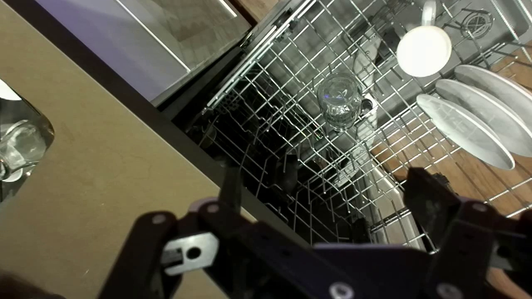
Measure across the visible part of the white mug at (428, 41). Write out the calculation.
Actual span ≈ 7.6 cm
Endpoints: (410, 29), (450, 56)
Span in pixels = sqrt((450 - 410)^2 + (56 - 29)^2) = 48 px
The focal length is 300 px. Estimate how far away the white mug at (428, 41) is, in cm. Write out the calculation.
Distance from the camera = focal length * actual span / span in pixels = 300 * 7.6 / 48 = 47.5 cm
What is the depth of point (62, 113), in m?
0.371
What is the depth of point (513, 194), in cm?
56.4
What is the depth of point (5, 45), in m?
0.338
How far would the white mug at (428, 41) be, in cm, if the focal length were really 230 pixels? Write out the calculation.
Distance from the camera = focal length * actual span / span in pixels = 230 * 7.6 / 48 = 36.4 cm
